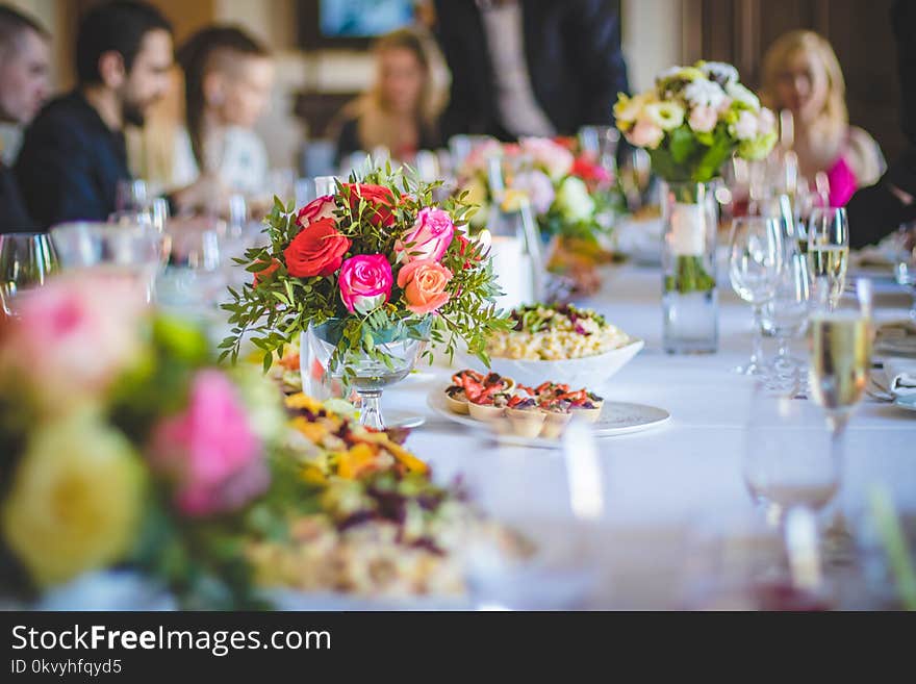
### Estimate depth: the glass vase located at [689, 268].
~248 cm.

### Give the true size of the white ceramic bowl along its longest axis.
~20 cm.

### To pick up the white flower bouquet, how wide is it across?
~22 cm.

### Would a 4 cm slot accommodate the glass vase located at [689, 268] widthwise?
Nope.

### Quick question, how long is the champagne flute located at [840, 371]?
~23 cm.

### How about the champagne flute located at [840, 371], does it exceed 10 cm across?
Nope.

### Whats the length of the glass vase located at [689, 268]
~24 cm.

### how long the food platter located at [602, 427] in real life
~27 cm.

